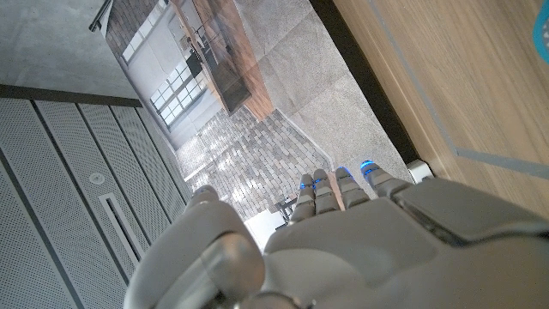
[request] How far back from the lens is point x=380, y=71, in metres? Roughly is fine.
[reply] 0.52 metres.
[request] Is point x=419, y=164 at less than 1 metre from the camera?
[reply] Yes
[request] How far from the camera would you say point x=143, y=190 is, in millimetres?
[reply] I'd estimate 1397 millimetres.
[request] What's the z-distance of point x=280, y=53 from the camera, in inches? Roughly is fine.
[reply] Point x=280, y=53 sits about 26 inches away.
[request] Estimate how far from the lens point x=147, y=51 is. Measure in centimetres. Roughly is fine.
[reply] Close to 84 centimetres.
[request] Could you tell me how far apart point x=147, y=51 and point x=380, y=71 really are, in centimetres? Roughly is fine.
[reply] About 93 centimetres apart.
